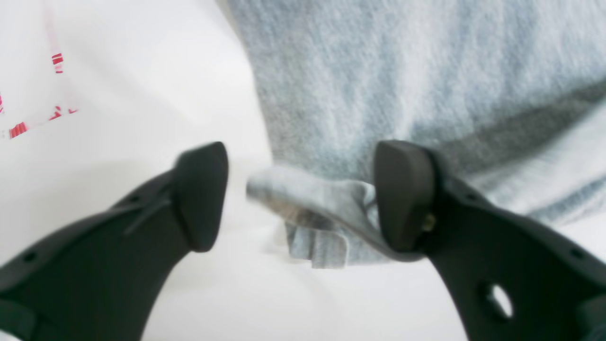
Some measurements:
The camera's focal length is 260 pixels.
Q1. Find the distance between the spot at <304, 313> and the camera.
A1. Maybe 196 millimeters.

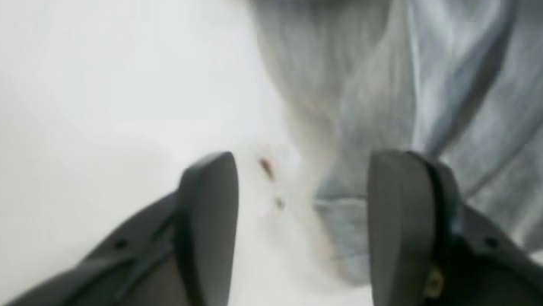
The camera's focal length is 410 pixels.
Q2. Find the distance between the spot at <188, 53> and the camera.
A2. Maybe 205 millimeters.

